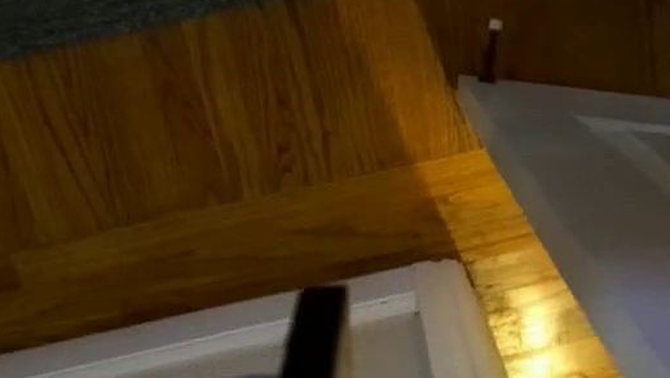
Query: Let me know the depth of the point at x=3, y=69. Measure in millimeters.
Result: about 1309 mm
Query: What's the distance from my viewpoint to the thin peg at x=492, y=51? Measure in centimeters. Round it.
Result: about 127 cm
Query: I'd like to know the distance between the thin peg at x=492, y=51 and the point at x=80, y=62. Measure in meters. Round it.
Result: about 0.54 m
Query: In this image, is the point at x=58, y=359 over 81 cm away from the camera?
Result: yep
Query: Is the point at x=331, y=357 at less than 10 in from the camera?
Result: yep
